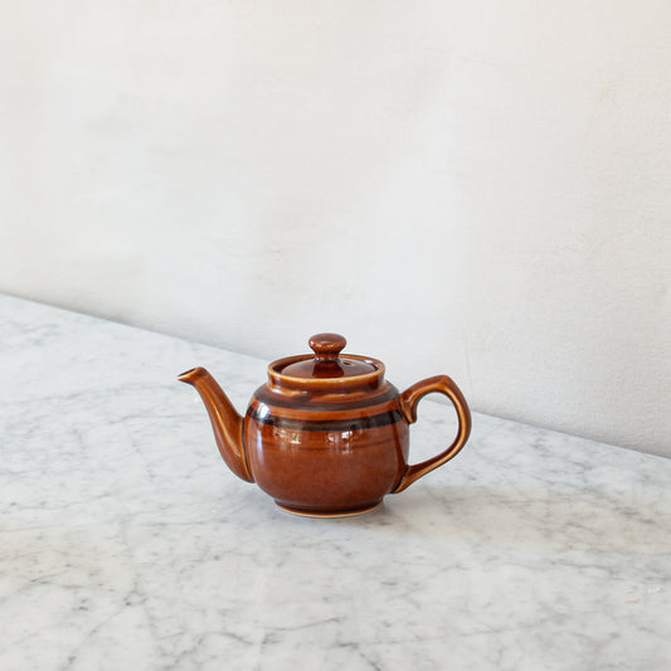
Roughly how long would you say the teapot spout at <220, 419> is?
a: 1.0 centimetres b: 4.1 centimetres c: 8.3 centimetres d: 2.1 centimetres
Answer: c
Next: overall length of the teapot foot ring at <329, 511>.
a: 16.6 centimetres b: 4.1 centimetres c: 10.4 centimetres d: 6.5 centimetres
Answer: d
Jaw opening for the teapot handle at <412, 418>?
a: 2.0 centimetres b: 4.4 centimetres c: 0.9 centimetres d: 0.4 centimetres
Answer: b
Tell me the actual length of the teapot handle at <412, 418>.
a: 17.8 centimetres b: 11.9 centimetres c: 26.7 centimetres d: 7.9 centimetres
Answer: d
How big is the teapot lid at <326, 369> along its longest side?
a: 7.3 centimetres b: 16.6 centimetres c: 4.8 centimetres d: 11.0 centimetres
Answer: a
